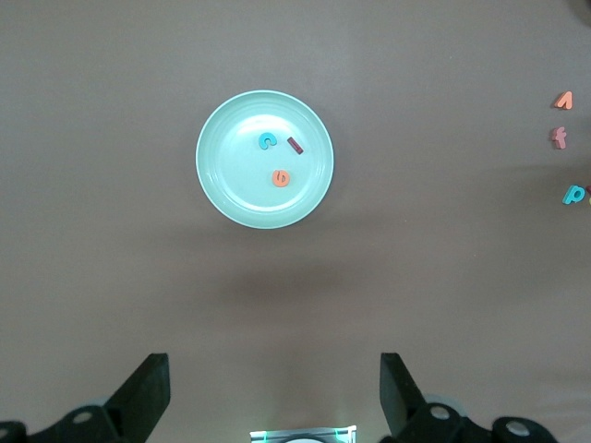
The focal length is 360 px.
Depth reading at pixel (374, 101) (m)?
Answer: 0.53 m
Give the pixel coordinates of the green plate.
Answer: (231, 190)
